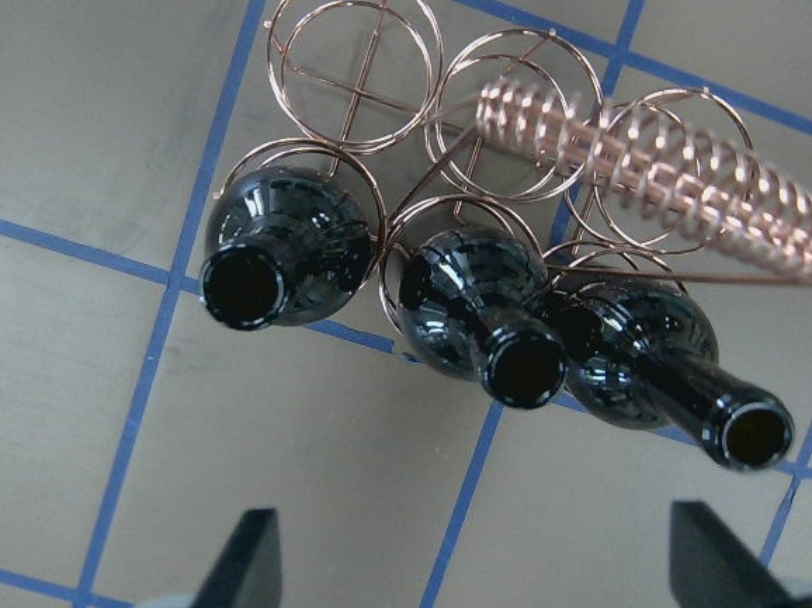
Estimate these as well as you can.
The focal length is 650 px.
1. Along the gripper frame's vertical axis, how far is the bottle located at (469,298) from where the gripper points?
Up by 4.2 centimetres.
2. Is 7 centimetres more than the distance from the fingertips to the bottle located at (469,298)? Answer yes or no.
No.
